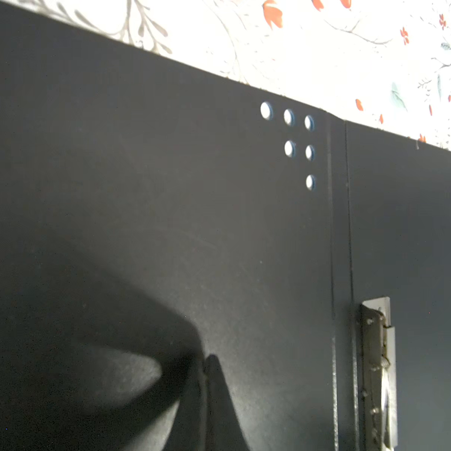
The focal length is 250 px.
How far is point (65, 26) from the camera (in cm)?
8.1
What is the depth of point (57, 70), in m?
0.079
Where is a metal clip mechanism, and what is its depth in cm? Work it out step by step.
Position in the image: (377, 331)
Opposite edges: (362, 374), (395, 373)
Size in the image = sqrt((395 - 362)^2 + (374 - 373)^2) = 33 px
Real size ≈ 2.1 cm
Depth = focal length * real size / size in the image = 250 * 2.1 / 33 = 15.9 cm
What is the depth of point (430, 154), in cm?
21.3
